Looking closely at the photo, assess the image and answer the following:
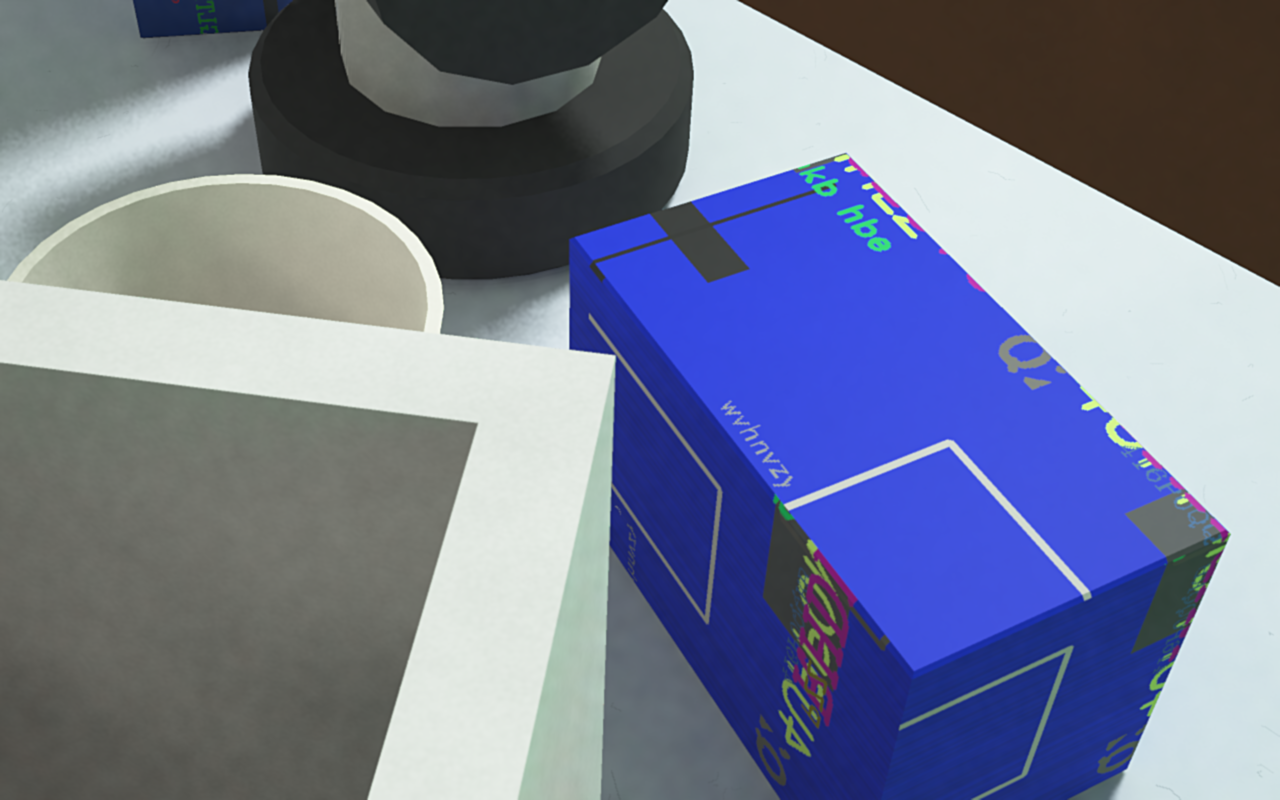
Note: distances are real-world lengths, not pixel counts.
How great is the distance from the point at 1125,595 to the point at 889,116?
260 millimetres

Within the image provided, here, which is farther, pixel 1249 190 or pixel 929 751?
pixel 1249 190

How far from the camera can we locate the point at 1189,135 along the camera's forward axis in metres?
0.741

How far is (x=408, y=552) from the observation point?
0.674ft

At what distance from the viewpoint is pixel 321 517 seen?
203 mm

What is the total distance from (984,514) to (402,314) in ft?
0.423

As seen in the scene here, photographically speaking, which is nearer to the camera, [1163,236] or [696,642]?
[696,642]

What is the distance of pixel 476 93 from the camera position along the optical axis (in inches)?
17.55

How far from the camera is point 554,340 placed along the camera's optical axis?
0.445 metres

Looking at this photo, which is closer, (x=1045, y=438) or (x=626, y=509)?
(x=1045, y=438)

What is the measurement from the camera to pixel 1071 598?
0.288 metres

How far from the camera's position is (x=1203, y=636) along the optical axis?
0.383 metres

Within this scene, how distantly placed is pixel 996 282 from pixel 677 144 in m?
0.098

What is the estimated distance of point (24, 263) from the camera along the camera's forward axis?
1.091ft

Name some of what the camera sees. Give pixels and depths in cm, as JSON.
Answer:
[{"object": "box", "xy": [879, 501], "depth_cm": 30.2}]

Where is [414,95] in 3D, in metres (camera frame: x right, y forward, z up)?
(-0.061, 0.449, 0.082)

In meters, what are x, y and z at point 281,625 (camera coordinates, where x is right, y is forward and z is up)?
(-0.047, 0.220, -0.030)

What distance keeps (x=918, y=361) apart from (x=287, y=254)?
0.139 metres
